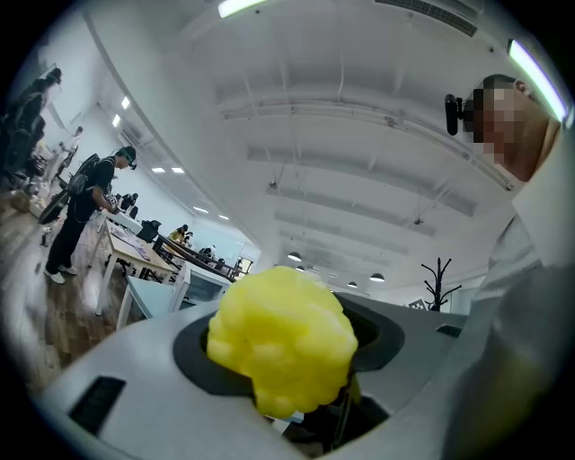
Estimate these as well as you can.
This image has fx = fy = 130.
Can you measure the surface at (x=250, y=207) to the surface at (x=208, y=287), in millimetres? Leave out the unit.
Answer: 3086
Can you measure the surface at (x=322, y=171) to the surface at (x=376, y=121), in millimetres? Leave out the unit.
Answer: 1576
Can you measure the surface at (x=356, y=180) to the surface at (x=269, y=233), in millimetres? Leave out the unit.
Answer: 4004
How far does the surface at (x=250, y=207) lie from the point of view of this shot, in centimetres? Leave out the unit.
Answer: 381.1
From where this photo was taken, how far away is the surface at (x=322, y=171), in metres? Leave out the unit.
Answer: 2.843
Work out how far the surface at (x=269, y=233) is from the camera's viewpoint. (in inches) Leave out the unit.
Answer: 226.3
